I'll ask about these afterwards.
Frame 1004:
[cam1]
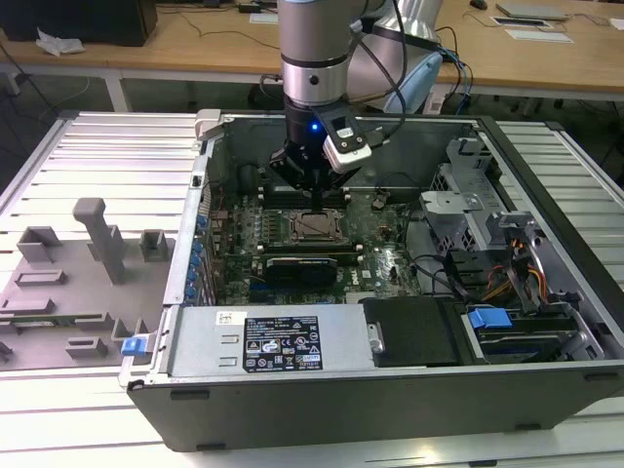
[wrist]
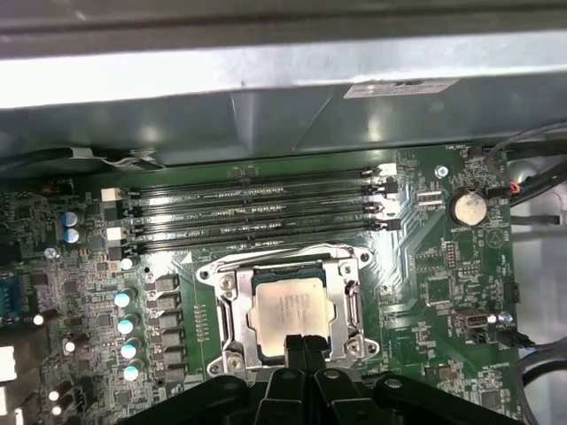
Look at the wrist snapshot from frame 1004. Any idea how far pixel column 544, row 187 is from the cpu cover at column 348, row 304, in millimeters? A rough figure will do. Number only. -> 150
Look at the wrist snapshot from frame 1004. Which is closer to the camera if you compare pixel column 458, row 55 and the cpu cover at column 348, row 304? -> pixel column 458, row 55
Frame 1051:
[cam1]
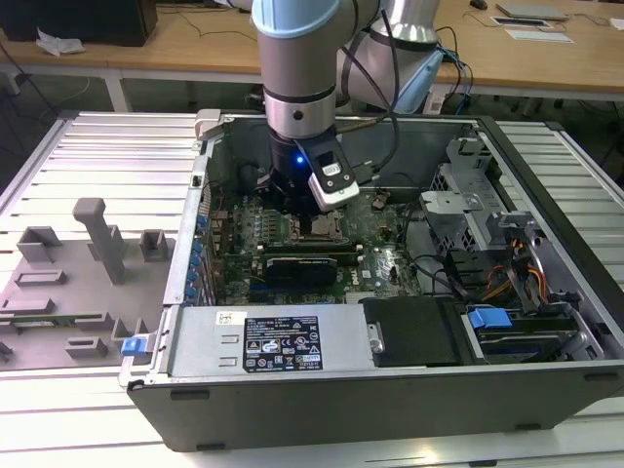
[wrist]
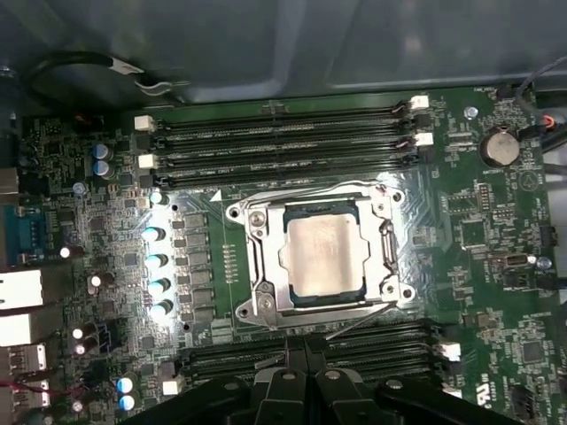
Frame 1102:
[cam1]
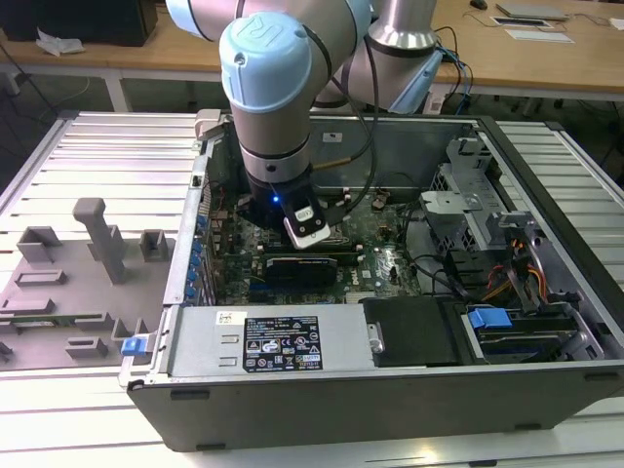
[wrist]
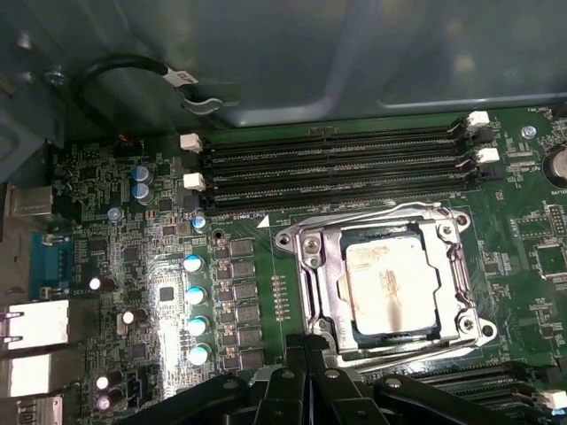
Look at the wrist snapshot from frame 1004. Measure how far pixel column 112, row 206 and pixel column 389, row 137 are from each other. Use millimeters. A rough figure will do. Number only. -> 147
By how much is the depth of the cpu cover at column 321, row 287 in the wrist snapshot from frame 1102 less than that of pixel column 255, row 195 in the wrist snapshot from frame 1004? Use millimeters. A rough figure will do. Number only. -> 34
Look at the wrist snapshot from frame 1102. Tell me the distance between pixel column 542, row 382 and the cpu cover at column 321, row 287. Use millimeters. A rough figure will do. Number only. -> 105
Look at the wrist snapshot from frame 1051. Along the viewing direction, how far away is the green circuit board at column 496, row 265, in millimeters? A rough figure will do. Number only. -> 208
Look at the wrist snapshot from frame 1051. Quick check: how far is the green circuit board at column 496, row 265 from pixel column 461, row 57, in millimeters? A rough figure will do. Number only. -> 120
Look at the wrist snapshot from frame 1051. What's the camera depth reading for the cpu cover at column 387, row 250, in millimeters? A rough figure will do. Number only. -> 197
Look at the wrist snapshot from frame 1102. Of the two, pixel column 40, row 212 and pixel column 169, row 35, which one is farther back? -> pixel column 40, row 212
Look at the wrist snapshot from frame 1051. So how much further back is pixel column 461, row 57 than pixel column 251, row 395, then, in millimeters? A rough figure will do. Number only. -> 68
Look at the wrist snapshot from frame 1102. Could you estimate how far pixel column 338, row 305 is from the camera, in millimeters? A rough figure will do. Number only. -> 164
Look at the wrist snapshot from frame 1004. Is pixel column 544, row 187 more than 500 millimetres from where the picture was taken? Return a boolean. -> false
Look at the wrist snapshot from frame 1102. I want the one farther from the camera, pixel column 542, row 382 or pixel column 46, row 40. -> pixel column 542, row 382
